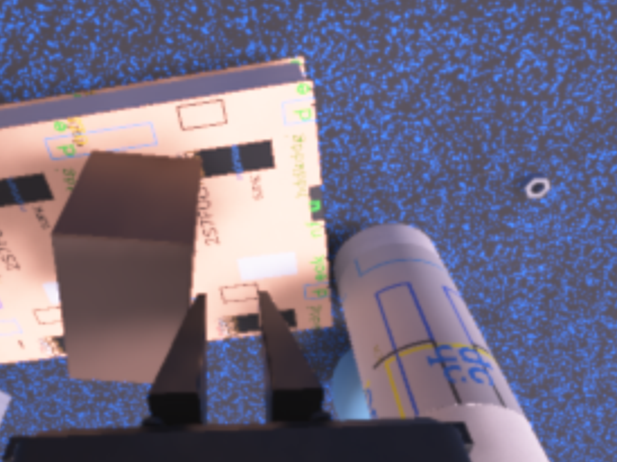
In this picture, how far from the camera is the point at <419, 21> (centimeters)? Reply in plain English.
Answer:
Roughly 19.6 cm.
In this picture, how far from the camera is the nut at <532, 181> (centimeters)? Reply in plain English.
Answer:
Roughly 24.4 cm.
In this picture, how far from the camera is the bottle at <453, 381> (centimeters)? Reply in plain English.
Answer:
Roughly 18.5 cm.
